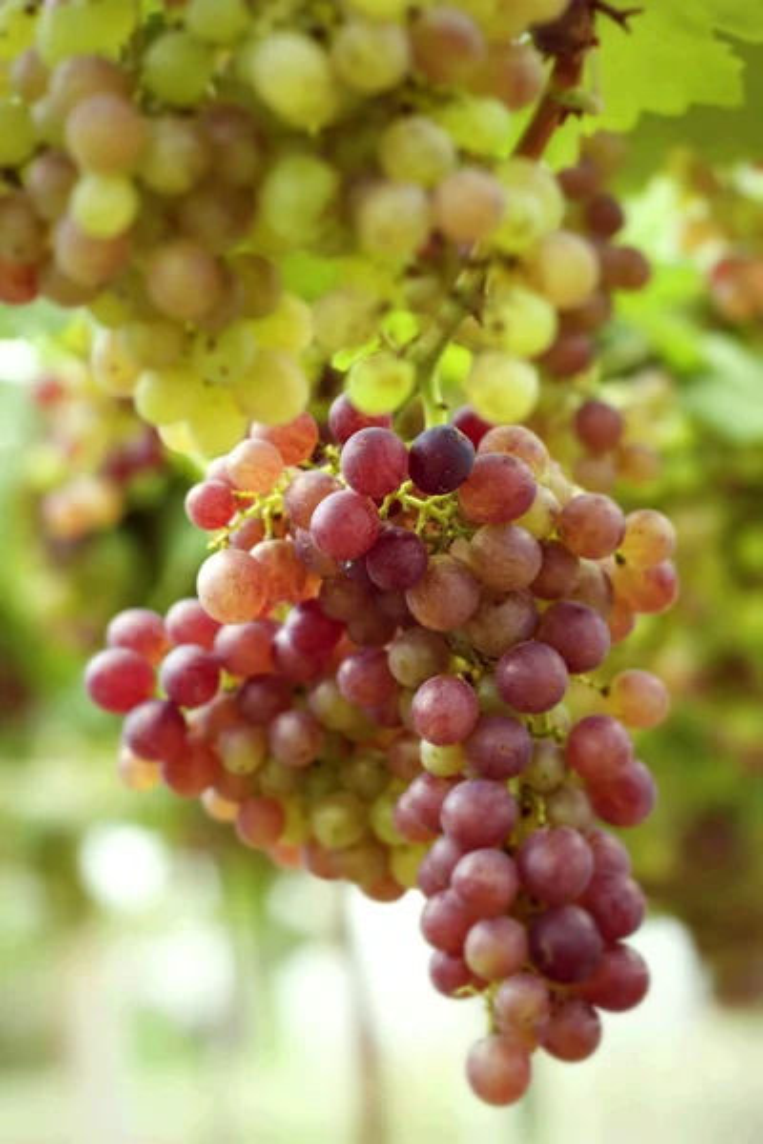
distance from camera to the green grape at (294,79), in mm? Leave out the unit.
420
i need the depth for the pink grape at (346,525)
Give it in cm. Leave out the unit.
50.2
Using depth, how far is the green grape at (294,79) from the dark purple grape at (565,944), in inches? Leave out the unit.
9.1
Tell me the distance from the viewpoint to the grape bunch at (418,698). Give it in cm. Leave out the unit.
51.6
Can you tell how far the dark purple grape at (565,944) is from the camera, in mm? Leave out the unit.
521
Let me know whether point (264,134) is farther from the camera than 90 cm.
No
